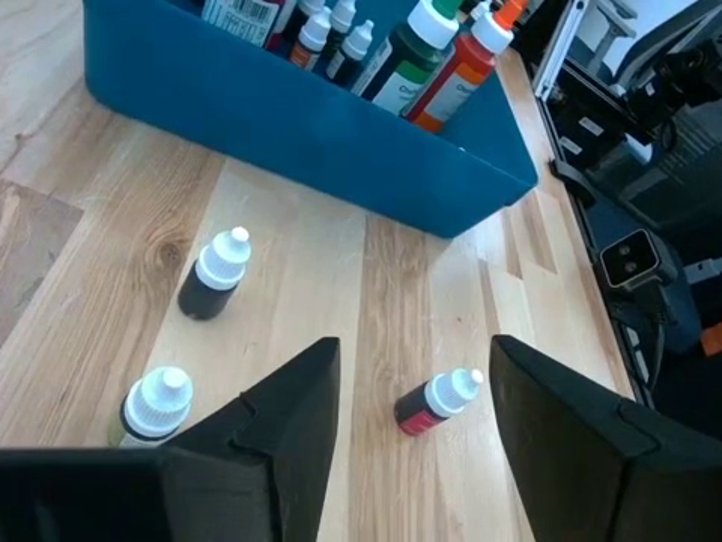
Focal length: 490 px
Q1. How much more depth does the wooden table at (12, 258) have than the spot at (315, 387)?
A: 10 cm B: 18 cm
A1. A: 10 cm

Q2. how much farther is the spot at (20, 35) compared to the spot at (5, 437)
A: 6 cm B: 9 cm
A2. B: 9 cm

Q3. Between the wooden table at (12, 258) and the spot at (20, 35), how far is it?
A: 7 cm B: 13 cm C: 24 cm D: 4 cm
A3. B: 13 cm

